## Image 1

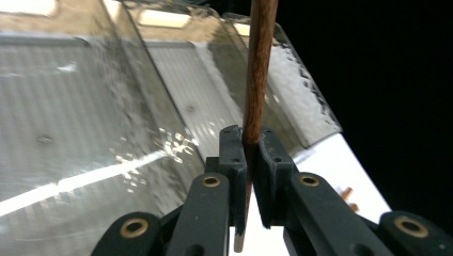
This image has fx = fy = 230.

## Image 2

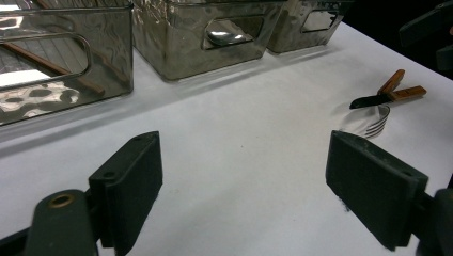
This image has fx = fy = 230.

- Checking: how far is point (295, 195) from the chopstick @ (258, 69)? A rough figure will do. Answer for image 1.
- As the crow flies, point (295, 195) to the chopstick @ (258, 69) is 0.04 m.
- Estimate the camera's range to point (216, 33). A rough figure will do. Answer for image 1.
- The distance between the camera and point (216, 33) comes out to 0.40 m.
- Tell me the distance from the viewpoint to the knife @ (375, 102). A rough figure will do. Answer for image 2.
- The knife @ (375, 102) sits 0.28 m from the camera.
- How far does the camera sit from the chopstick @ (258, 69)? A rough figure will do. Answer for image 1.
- Measured from the camera, the chopstick @ (258, 69) is 0.08 m away.
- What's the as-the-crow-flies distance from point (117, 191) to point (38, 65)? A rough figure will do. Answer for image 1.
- The distance separating point (117, 191) and point (38, 65) is roughly 0.16 m.
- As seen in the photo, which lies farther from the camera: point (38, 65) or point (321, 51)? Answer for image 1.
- Of the pair point (38, 65) and point (321, 51), the one farther out is point (321, 51).
